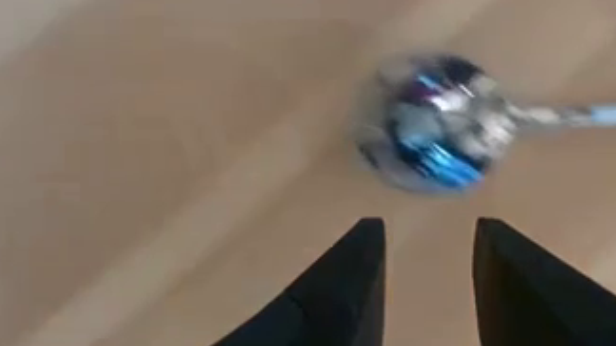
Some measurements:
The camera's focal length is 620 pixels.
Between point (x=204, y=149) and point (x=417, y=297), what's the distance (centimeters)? 6.6
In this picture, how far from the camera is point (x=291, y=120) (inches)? 5.6
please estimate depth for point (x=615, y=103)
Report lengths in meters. 0.169
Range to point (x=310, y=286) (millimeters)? 77
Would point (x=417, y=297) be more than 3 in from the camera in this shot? Yes.
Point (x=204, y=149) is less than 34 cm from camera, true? Yes.
